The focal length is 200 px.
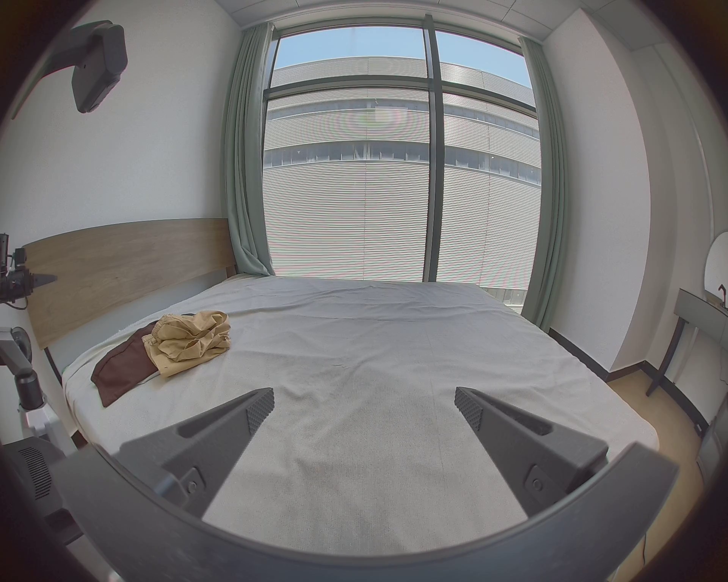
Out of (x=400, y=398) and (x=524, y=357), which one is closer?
(x=400, y=398)

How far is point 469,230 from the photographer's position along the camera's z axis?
1.35 meters

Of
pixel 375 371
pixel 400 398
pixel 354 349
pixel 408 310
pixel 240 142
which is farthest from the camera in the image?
pixel 240 142

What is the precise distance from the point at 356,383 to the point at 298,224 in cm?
135.9

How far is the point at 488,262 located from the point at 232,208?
6.716ft

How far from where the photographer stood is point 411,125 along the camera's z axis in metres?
1.24

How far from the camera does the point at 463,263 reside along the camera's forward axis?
4.671 ft

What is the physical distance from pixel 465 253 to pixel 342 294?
1.00m

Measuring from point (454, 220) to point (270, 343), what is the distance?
141.2 centimetres

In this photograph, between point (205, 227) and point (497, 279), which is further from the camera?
point (497, 279)

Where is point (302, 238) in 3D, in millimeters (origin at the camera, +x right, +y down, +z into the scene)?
(-491, -419, 1500)

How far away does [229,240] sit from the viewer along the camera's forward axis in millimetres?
1403

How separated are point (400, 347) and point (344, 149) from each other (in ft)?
4.85

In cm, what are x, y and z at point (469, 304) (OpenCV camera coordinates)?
(57.9, 7.3, 99.4)

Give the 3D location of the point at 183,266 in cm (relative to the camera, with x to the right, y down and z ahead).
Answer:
(-114.4, -15.5, 96.7)

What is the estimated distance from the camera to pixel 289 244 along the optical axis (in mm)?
1511

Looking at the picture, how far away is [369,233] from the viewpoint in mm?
1492

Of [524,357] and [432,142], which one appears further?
[432,142]

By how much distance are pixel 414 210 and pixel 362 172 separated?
49.6 centimetres

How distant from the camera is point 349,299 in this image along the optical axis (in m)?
1.05

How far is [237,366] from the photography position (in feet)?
1.60

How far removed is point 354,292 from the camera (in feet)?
3.80

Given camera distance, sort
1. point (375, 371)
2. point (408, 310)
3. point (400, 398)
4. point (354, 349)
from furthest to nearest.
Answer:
point (408, 310), point (354, 349), point (375, 371), point (400, 398)
